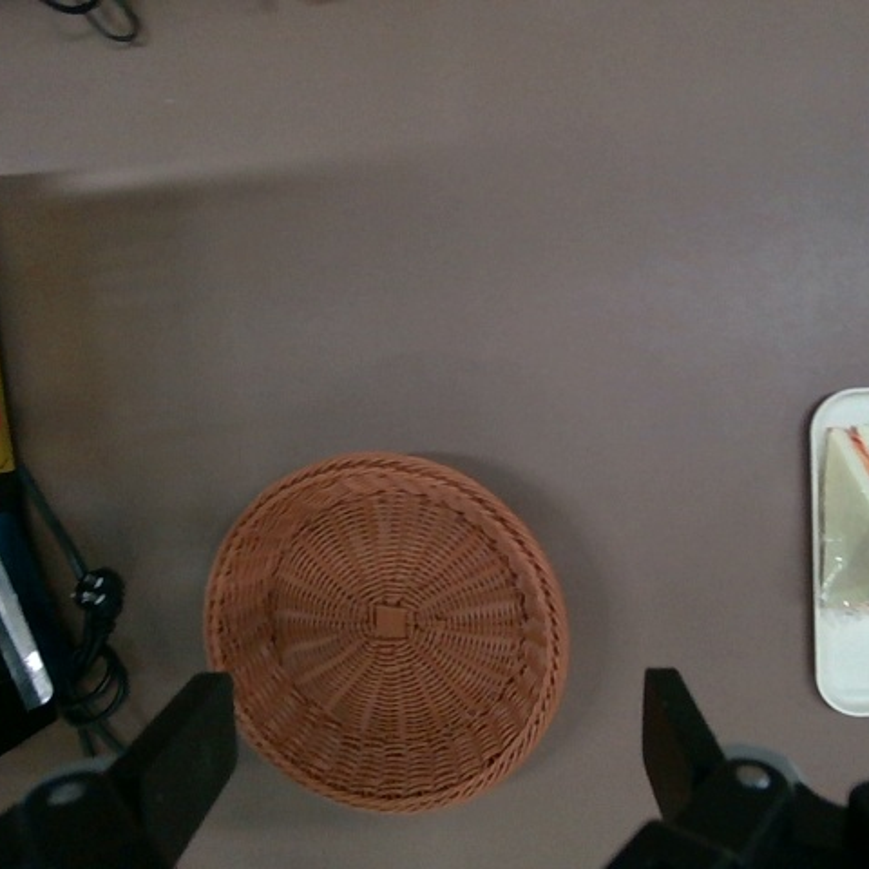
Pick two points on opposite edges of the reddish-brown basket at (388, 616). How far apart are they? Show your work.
True size ≈ 29.0 cm
Edges: (306, 468), (470, 797)
Apparent size = sqrt((470 - 306)^2 + (797 - 468)^2) = 368 px
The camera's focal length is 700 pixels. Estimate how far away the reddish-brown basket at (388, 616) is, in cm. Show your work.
Distance from the camera = focal length * true size / apparent size = 700 * 29.0 / 368 = 55.2 cm
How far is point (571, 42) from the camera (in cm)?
54.3
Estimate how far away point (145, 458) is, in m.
0.608
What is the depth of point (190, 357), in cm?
59.5
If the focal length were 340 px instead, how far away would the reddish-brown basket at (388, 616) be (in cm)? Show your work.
Distance from the camera = focal length * true size / apparent size = 340 * 29.0 / 368 = 26.8 cm
